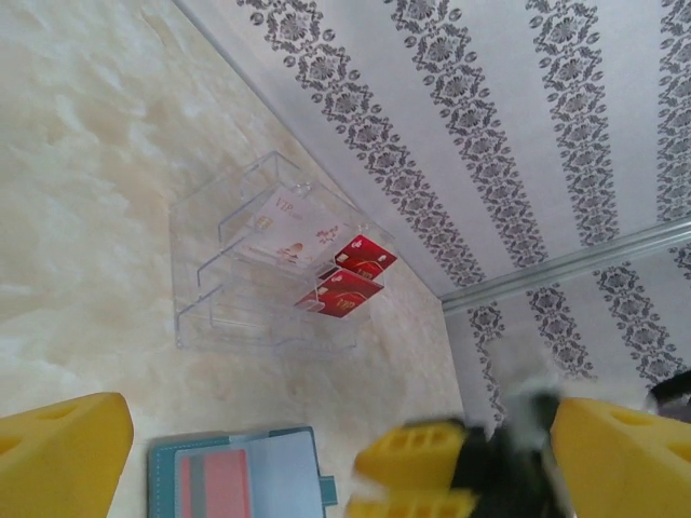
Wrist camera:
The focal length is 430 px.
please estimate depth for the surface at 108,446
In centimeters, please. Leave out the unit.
8.7
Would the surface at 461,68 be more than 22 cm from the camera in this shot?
Yes
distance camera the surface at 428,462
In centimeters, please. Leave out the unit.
23.5
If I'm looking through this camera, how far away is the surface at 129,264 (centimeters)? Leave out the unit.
26.2
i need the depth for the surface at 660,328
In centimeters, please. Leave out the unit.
75.9
